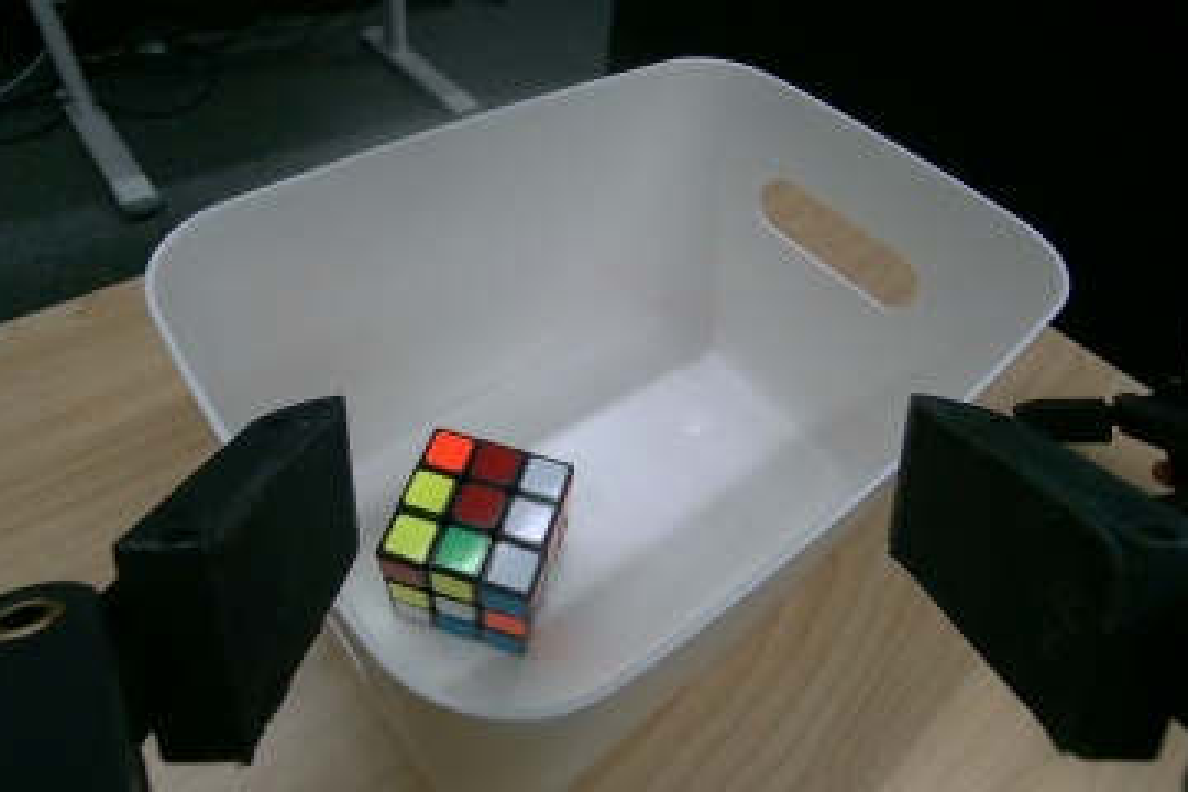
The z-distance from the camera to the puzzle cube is 25 centimeters.
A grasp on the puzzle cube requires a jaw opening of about 6 centimeters.
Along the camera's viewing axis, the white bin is 33 centimeters out.
